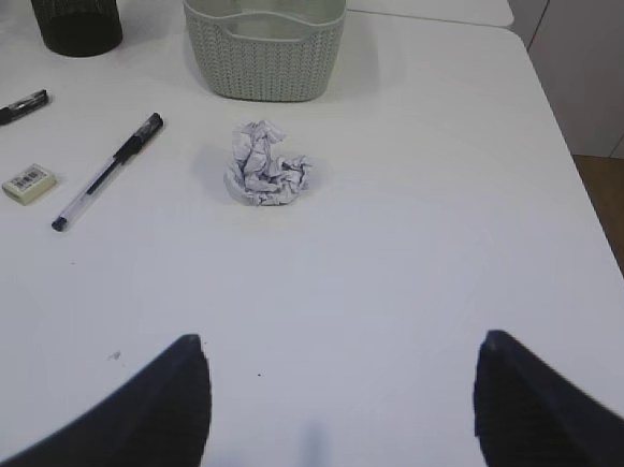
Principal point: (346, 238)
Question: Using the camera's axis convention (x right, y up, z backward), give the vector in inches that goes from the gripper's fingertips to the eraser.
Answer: (-9.7, 2.7, -11.9)

